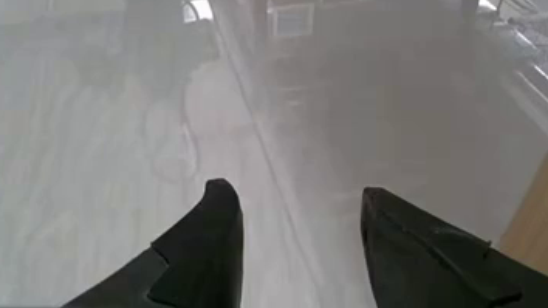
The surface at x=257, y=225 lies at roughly 24.8 cm from the camera.
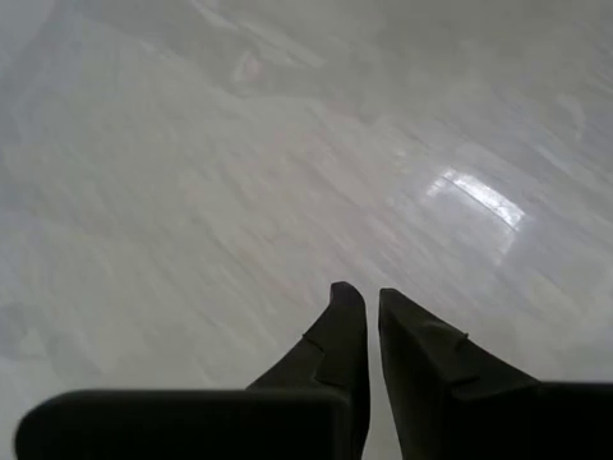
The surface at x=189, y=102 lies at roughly 22.3 cm from the camera.
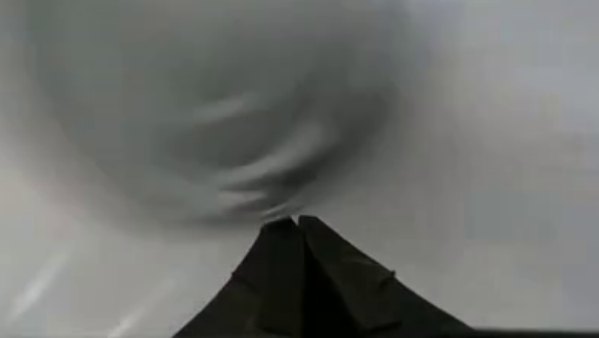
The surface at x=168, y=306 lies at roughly 13.5 cm from the camera.
